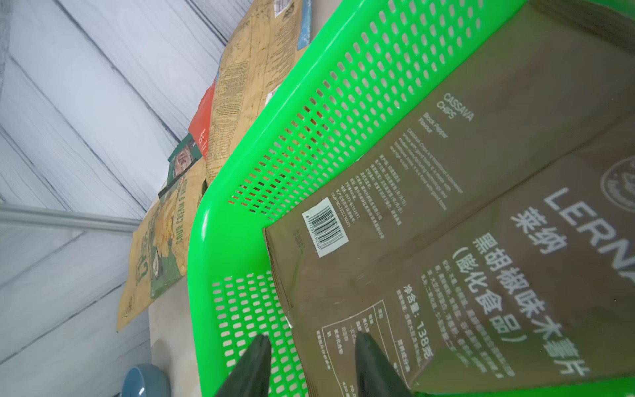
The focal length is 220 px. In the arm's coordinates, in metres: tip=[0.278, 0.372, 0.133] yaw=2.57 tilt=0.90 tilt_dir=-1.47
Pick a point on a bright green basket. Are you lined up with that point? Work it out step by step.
Bright green basket: at (387, 48)
Spot straight below the gripper: (383, 307)
Error right in the image ≈ 0.021 m
Error up in the image ≈ 0.166 m
Image right, in the arm's axes = (cos(yaw), sin(yaw)) = (cos(2.57), sin(2.57)) = (-0.841, 0.541)
Image up, in the arm's axes = (-sin(yaw), cos(yaw)) = (-0.541, -0.841)
Move = error right * image right + error up * image up = 0.021 * (-0.841, 0.541) + 0.166 * (-0.541, -0.841) = (-0.107, -0.128) m
Target = tip + move = (0.278, 0.372) + (-0.107, -0.128) = (0.171, 0.244) m
Distance to move = sqrt((-0.107)^2 + (-0.128)^2) = 0.167 m
Lined up (within 0.02 m)? 0.167 >= 0.02, so no
